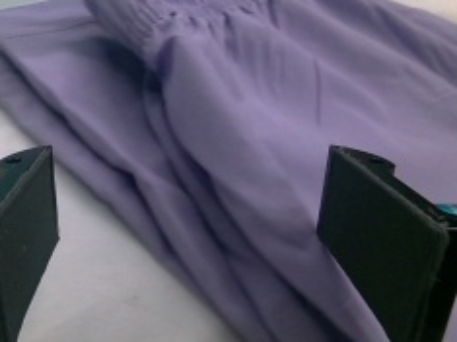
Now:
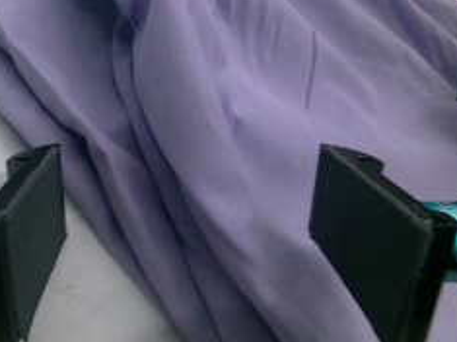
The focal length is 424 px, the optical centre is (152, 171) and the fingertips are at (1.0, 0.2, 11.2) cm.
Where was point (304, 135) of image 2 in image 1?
[319, 147]
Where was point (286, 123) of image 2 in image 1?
[302, 139]
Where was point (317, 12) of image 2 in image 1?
[317, 42]
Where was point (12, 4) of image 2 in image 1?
[60, 75]
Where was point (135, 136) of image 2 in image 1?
[173, 168]
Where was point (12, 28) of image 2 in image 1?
[63, 93]
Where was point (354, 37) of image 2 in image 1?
[354, 58]
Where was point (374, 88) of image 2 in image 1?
[379, 99]
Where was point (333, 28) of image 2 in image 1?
[333, 53]
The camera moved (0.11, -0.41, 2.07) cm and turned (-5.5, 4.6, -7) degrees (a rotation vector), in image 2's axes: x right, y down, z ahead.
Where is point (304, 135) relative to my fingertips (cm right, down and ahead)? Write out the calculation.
Same point in image 1: (319, 147)
Lens distortion: small
Corrected for the turn = (319, 147) rotated by (5.5, -4.6, 7) degrees = (286, 125)
Disparity in x = 286 − 304 = -18 px
Pixels from centre = 286 − 152 = 134 px
Depth = (focal length × move right − pixels from centre × move ahead) ÷ disparity = (424 × 0.11 − 134 × 2.07) ÷ (-18) = (46.64 − 277.38) ÷ (-18) = -230.74 ÷ (-18) = 12.8 cm
Right of the camera = (x − centre x) × depth ÷ focal length = (304 − 152) × 12.8 ÷ 424 = 4.6 cm
Down from the camera = (y − centre y) × depth ÷ focal length = (135 − 171) × 12.8 ÷ 424 = -1.1 cm
Offset = (right, down, depth) − fingertips = (4.6, -1.1, 12.8) − (1.0, 0.2, 11.2) = (3.6, -1.3, 1.6) cm
Is that point where the fingertips would close? no
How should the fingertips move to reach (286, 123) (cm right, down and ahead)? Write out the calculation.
Same point in image 1: (302, 139)
Lens distortion: small
Corrected for the turn = (302, 139) rotated by (5.5, -4.6, 7) degrees = (271, 115)
Disparity in x = 271 − 286 = -15 px
Pixels from centre = 271 − 152 = 119 px
Depth = (focal length × move right − pixels from centre × move ahead) ÷ disparity = (424 × 0.11 − 119 × 2.07) ÷ (-15) = (46.64 − 246.33) ÷ (-15) = -199.69 ÷ (-15) = 13.3 cm
Right of the camera = (x − centre x) × depth ÷ focal length = (286 − 152) × 13.3 ÷ 424 = 4.2 cm
Down from the camera = (y − centre y) × depth ÷ focal length = (123 − 171) × 13.3 ÷ 424 = -1.5 cm
Offset = (right, down, depth) − fingertips = (4.2, -1.5, 13.3) − (1.0, 0.2, 11.2) = (3.2, -1.7, 2.1) cm
Is that point where the fingertips would close? no
